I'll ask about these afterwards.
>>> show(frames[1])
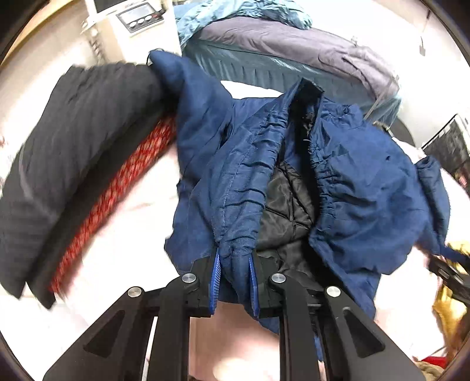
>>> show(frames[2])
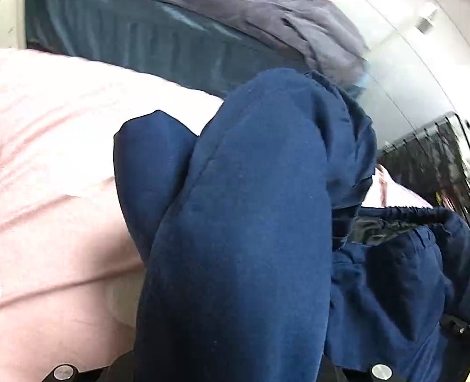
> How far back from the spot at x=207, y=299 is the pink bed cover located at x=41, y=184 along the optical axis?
20.1 centimeters.
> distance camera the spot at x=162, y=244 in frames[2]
7.2 centimeters.
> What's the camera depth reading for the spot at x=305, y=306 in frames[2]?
6.7 centimeters.
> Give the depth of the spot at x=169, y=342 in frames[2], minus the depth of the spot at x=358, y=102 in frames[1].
-50.1 centimeters.
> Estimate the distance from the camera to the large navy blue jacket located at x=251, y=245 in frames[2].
6.7 centimeters.
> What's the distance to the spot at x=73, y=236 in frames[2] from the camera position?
26.3 centimeters.
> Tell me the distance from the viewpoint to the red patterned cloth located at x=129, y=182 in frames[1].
29.1 centimeters.
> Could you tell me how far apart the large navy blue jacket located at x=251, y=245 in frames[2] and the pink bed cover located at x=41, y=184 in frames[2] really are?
30.6 centimeters.
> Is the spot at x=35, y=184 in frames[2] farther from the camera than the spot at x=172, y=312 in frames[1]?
Yes.
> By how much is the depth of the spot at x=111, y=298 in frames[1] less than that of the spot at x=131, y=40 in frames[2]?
62.1 centimeters.
